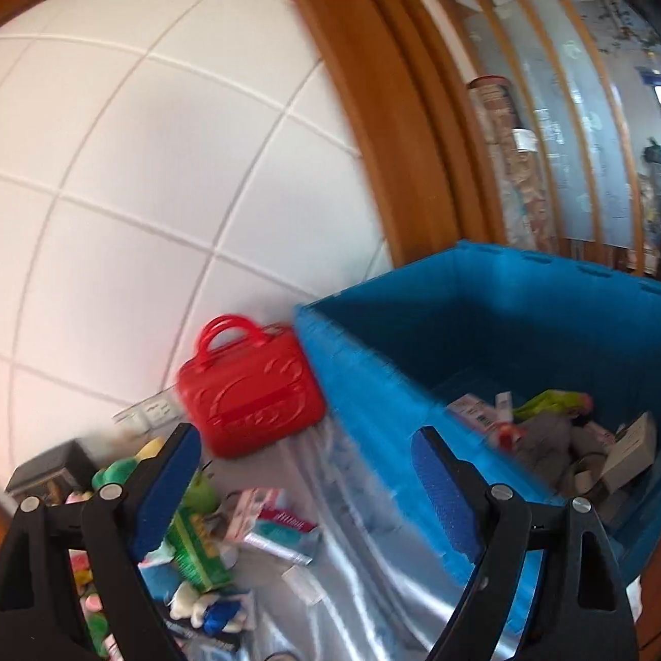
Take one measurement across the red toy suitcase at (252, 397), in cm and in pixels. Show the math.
Physical size ~ 29.8 cm
Opposite edges: (215, 318), (273, 441)
Size in the image = sqrt((273 - 215)**2 + (441 - 318)**2) = 136 px
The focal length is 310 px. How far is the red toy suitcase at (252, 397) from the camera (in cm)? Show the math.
Distance from the camera = focal length * physical size / size in the image = 310 * 29.8 / 136 = 67.9 cm
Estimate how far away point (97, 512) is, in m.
0.060
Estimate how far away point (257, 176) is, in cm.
67.5
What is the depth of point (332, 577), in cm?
35.9
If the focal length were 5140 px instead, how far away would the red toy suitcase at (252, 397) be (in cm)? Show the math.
Distance from the camera = focal length * physical size / size in the image = 5140 * 29.8 / 136 = 1126.3 cm
